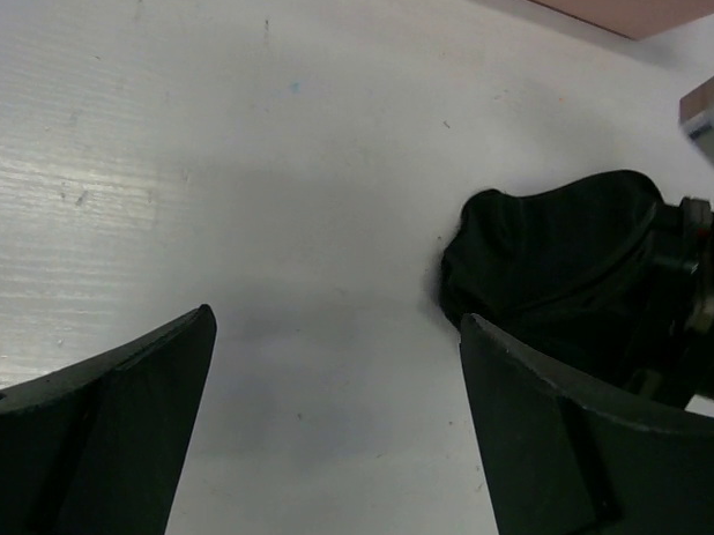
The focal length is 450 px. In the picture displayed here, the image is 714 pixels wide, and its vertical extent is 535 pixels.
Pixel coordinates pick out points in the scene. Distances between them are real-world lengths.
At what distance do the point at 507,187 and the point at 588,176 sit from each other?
8.2cm

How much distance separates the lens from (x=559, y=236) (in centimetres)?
33.2

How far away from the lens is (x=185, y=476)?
240mm

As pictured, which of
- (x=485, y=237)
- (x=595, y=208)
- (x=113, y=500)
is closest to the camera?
(x=113, y=500)

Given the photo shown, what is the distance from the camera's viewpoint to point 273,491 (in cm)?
26.0

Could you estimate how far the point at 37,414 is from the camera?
2.66 inches

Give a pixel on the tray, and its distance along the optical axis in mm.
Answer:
[610, 5], 318 mm

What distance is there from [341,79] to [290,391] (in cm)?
18.7

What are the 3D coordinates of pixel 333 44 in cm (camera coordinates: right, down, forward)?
(-1.4, -13.2, 26.6)

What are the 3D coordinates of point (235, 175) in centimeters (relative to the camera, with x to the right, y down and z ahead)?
(-6.7, -5.0, 24.6)

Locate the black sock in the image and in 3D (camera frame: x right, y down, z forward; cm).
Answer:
(541,259), at (13.3, -0.6, 32.8)

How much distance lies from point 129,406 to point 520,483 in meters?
0.085

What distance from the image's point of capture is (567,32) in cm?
34.0

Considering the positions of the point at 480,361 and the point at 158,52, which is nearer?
the point at 480,361

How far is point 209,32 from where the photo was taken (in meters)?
0.238

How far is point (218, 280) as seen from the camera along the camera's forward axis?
245mm

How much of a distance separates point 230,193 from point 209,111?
1.75 inches

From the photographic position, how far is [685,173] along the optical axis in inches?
15.82

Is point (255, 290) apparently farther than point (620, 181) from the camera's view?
No
